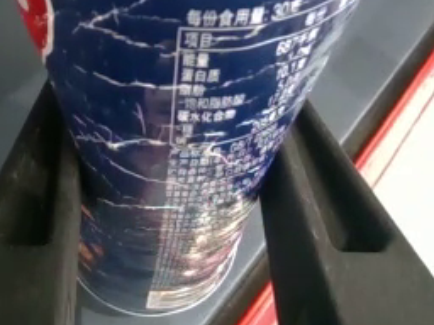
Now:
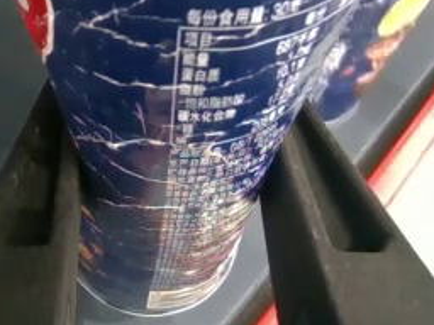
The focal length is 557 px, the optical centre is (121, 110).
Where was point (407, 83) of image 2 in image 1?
[396, 55]
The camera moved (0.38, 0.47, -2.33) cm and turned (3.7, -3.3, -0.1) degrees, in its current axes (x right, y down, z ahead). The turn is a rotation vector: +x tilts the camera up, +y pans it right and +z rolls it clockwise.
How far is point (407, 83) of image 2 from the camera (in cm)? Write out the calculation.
Match in image 1: (396, 55)
Lens distortion: small
Without the rotation = (396, 55) rotated by (-3.7, 3.3, 0.1) degrees = (436, 91)
Parallax in x = 436 - 407 = 29 px
Pixels from centre = 436 - 121 = 315 px
Depth = (focal length * move right - pixels from centre * move ahead) / parallax = (557 * 0.38 - 315 * (-2.33)) / 29 = (211.66 - (-733.95)) / 29 = 945.61 / 29 = 32.6 cm
